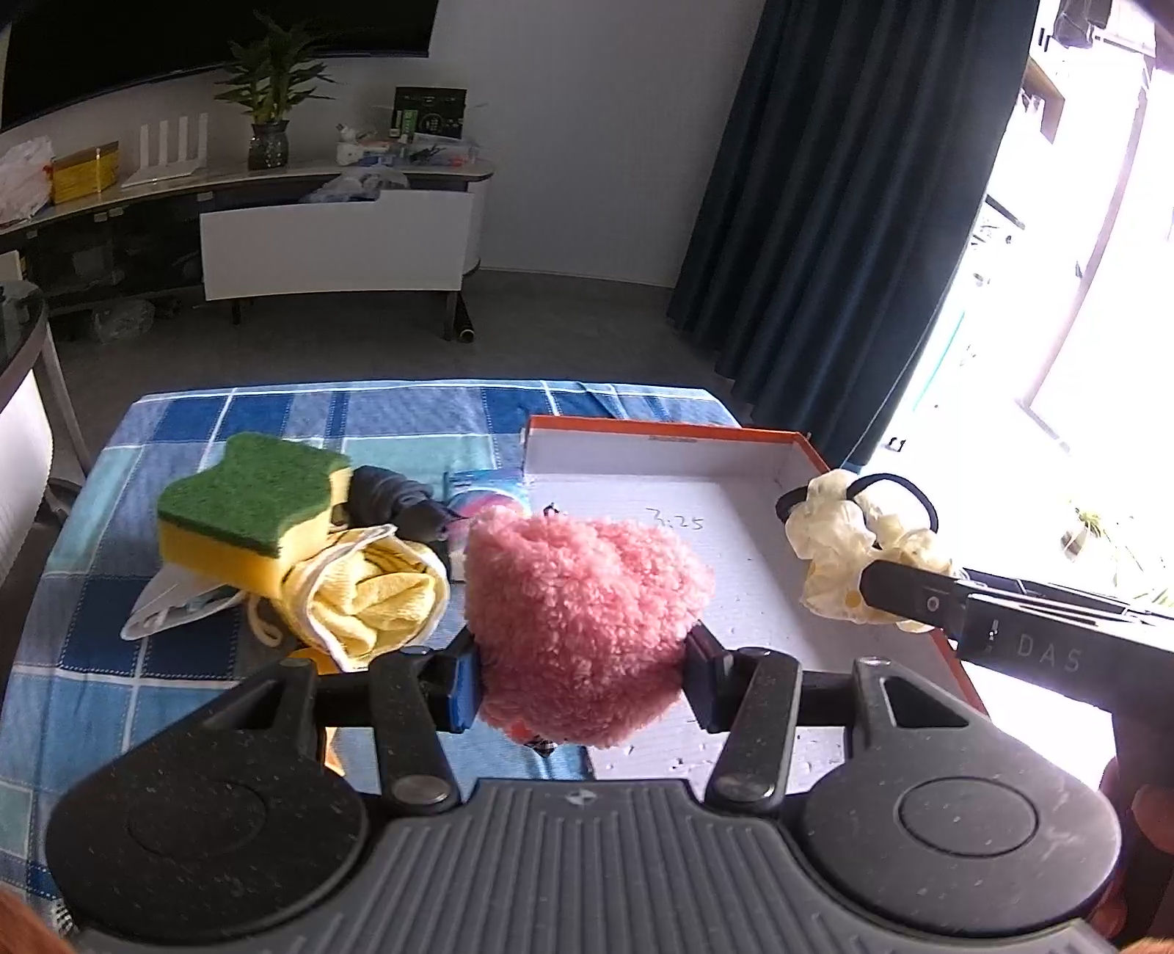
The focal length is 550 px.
Taking the top-left corner as the origin, which would have the maximum y pixel coordinate, the TV console at pixel (331, 235) or the scrunchie at pixel (844, 544)? The scrunchie.
If the fluffy pink sock at pixel (588, 595) drifted to the left in the image and the scrunchie at pixel (844, 544) didn't move, would the two get closer horizontally? No.
If a hand at the photo's centre retreats from the yellow cloth at pixel (375, 595), does it go left or right? Right.
Is `depth(the scrunchie at pixel (844, 544)) - depth(the TV console at pixel (331, 235))` negative or positive? Negative.
